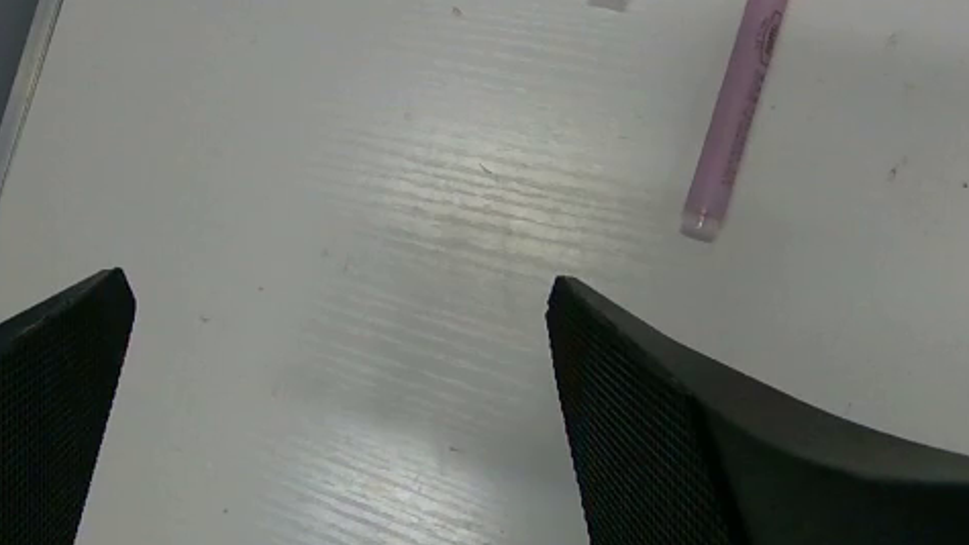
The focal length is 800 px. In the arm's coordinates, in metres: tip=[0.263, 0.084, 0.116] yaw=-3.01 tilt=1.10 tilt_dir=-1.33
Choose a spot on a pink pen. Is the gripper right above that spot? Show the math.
Pink pen: pixel (766, 5)
Where the gripper would land: (428, 318)
Gap right in the picture ≈ 0.107 m
Gap up in the picture ≈ 0.094 m
Picture right, in the arm's axes = (cos(yaw), sin(yaw)) = (cos(-3.01), sin(-3.01)) = (-0.991, -0.131)
Picture up, in the arm's axes = (-sin(yaw), cos(yaw)) = (0.131, -0.991)
Move = gap right × picture right + gap up × picture up = 0.107 × (-0.991, -0.131) + 0.094 × (0.131, -0.991) = (-0.094, -0.107) m
Goal = tip + move = (0.263, 0.084) + (-0.094, -0.107) = (0.169, -0.023) m
Length of the move = √((-0.094)² + (-0.107)²) = 0.142 m
Lined up (within 0.02 m)? 0.142 ≥ 0.02, so no
